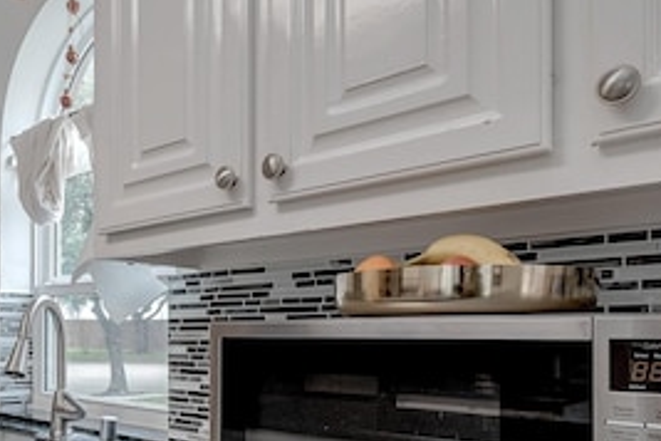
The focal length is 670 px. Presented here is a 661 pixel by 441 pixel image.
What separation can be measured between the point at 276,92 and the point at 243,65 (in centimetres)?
8

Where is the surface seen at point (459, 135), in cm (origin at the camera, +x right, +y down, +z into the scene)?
(13, -9, 81)

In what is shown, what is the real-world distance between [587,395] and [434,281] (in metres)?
0.18

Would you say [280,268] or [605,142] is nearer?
[605,142]

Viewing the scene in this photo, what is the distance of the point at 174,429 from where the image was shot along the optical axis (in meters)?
1.44

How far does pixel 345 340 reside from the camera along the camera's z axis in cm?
79

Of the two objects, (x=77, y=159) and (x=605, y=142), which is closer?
(x=605, y=142)

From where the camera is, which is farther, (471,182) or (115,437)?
(115,437)

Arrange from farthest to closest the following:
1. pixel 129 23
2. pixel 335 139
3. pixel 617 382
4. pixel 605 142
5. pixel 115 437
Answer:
pixel 115 437 → pixel 129 23 → pixel 335 139 → pixel 605 142 → pixel 617 382

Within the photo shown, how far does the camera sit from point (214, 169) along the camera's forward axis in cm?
102

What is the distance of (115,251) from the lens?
3.89 ft

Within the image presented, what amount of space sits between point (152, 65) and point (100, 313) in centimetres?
98

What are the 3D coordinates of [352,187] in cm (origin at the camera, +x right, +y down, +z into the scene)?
(2, -4, 89)

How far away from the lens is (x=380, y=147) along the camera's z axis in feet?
2.84

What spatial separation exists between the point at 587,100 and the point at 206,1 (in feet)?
1.88

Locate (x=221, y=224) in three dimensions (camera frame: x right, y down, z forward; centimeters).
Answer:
(-17, 1, 103)

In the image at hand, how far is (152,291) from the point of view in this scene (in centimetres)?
158

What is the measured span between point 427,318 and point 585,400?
163 millimetres

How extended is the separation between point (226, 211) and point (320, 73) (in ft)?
0.80

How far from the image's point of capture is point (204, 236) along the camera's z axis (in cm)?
105

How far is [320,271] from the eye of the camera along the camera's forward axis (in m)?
1.29

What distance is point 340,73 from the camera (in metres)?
0.91

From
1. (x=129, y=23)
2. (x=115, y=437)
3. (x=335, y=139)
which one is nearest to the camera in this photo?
(x=335, y=139)
